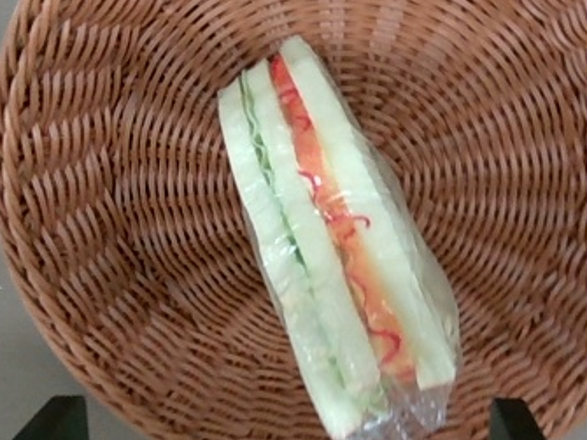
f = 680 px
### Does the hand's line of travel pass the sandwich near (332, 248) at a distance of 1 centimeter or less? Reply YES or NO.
NO

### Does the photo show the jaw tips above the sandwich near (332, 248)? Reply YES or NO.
NO

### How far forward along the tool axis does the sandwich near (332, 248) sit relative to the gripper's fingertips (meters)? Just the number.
0.077

